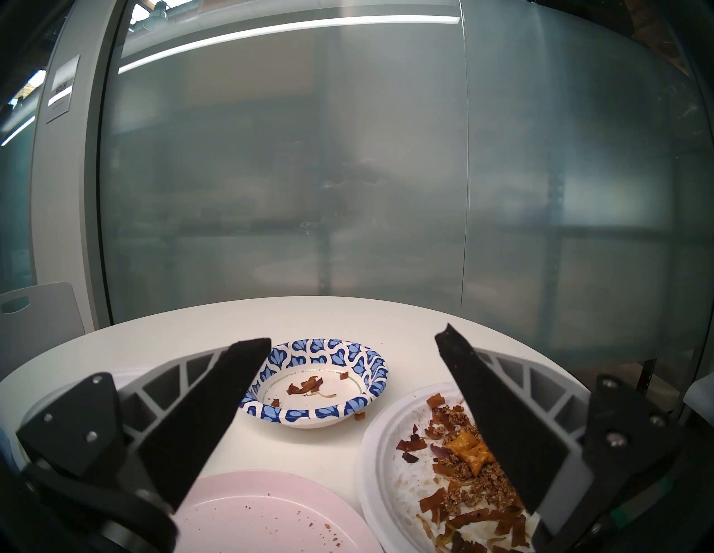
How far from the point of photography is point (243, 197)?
2.815ft

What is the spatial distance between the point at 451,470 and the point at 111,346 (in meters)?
0.584

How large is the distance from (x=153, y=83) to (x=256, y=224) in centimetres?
67.6

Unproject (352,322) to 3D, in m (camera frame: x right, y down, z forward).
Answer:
(-0.002, 0.115, 0.589)

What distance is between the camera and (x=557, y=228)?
2.545 ft

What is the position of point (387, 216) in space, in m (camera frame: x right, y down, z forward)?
(0.105, -0.165, 0.823)

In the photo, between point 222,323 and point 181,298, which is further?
point 181,298

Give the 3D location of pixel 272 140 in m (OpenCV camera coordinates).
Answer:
(-0.254, -0.404, 0.819)

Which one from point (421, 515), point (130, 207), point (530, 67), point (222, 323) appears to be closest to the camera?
point (421, 515)

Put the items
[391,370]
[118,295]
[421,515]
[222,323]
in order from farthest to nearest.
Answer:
1. [118,295]
2. [222,323]
3. [391,370]
4. [421,515]

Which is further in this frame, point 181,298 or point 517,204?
point 181,298

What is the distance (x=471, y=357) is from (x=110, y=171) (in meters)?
1.334

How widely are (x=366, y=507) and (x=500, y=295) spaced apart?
813 mm

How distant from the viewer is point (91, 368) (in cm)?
35.5

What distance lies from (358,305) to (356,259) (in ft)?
0.636

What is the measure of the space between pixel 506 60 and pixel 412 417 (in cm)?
98.3

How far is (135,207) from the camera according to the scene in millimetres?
904

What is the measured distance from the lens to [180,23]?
2.533 ft

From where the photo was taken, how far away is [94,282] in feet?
2.985

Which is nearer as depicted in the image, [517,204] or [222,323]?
[222,323]

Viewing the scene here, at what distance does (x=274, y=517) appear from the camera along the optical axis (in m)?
0.171

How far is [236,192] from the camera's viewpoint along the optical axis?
85.7 centimetres

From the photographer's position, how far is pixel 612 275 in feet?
2.552
